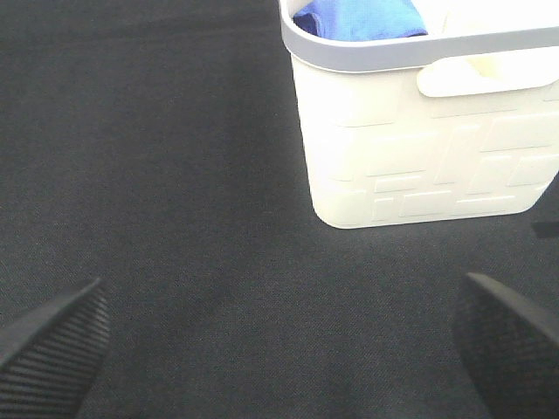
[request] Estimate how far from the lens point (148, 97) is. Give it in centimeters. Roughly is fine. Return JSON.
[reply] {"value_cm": 59}
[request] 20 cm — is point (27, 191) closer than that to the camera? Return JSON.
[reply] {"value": false}
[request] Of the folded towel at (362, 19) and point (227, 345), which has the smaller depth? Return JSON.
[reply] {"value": "point (227, 345)"}
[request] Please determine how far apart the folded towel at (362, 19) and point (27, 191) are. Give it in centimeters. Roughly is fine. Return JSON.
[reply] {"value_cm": 41}
